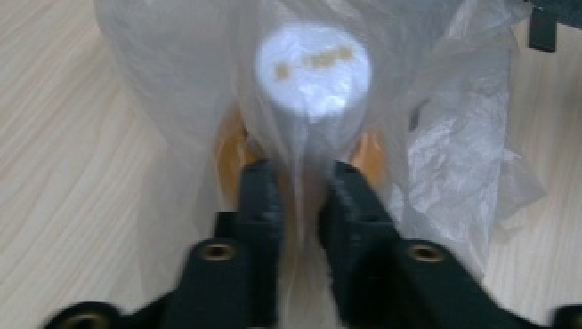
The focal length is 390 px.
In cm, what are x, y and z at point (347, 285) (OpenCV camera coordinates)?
(1.1, 2.4, 7.7)

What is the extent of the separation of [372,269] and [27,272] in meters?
0.234

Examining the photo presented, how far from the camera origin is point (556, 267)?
24.8 centimetres

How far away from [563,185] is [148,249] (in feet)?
0.915

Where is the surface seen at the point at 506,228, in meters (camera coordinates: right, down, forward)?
(0.137, 0.041, 0.257)

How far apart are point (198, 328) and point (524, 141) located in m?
0.300

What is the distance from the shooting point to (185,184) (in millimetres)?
256

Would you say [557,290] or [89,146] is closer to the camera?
[557,290]

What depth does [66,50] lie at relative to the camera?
0.999 ft

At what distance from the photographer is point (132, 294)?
22.2 cm

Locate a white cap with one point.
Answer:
[314,68]

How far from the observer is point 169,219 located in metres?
0.244

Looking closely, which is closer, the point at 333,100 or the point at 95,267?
the point at 333,100

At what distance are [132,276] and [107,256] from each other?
0.069ft

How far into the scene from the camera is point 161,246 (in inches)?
9.29

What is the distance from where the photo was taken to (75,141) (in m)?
0.266

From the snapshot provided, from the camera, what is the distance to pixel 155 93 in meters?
0.268

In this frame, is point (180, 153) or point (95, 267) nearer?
point (95, 267)
